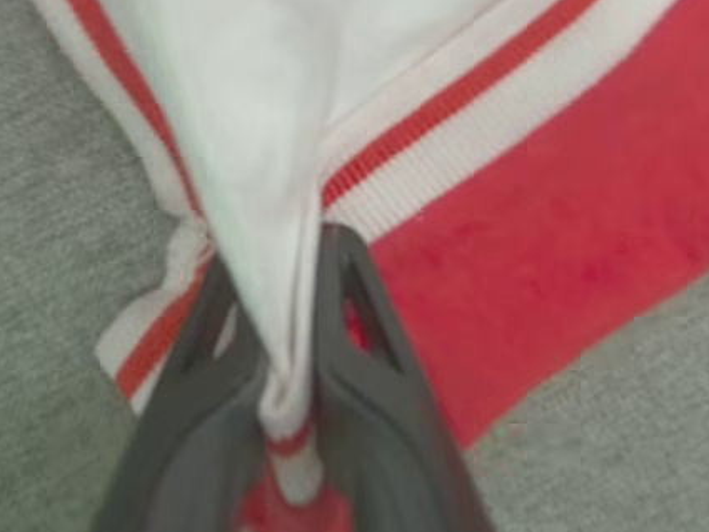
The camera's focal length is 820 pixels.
From the viewpoint of this photo, pixel (459, 215) is 11.6 centimetres away.
Looking through the camera, pixel (589, 271) is about 12.4 centimetres away.
The estimated distance from pixel (459, 215) to pixel (421, 260) is 0.8 centimetres.
Between pixel (297, 4) and pixel (589, 271), the distance is 5.9 centimetres.
From where the picture was taken, pixel (297, 4) is about 9.9 centimetres away.
From where the picture was taken, pixel (337, 60) is about 10.5 centimetres away.
The camera is separated from pixel (421, 260) by 11.6 centimetres.
The direct distance between pixel (486, 147) and pixel (337, 60) works out to 2.5 centimetres.
